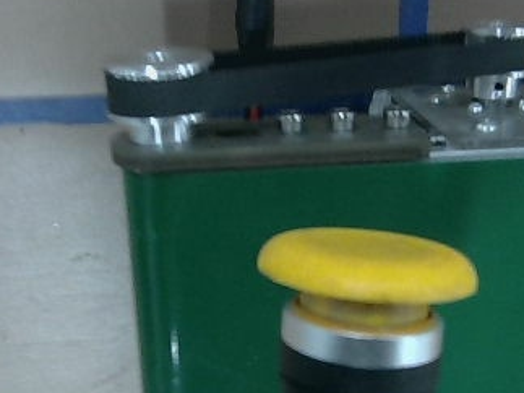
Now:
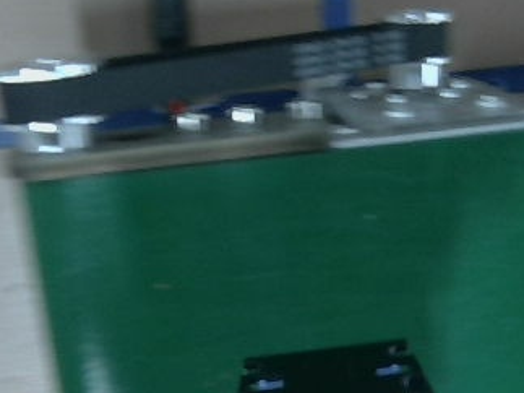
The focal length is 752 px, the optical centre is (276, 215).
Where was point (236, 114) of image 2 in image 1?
[330, 116]
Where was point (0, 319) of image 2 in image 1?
[66, 285]
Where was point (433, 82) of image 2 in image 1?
[513, 93]
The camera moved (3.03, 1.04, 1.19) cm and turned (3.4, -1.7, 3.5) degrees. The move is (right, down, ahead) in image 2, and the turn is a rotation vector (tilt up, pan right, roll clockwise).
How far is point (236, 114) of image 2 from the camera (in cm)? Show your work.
In image 1: (330, 116)
Lens distortion: small
Corrected for the turn = (330, 116) rotated by (-3.4, 1.7, -3.5) degrees = (347, 157)
Parallax in x = 347 − 236 = 111 px
Pixels from centre = 347 − 276 = 71 px
Depth = (focal length × move right − pixels from centre × move ahead) / parallax = (752 × 3.03 − 71 × 1.19) / 111 = (2278.56 − 84.49) / 111 = 2194.07 / 111 = 19.8 cm
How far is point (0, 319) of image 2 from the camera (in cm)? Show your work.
In image 1: (66, 285)
Lens distortion: small
Corrected for the turn = (66, 285) rotated by (-3.4, 1.7, -3.5) degrees = (94, 342)
Parallax in x = 94 − 0 = 94 px
Pixels from centre = 94 − 276 = -182 px
Depth = (focal length × move right − pixels from centre × move ahead) / parallax = (752 × 3.03 − (-182) × 1.19) / 94 = (2278.56 − (-216.58)) / 94 = 2495.14 / 94 = 26.5 cm
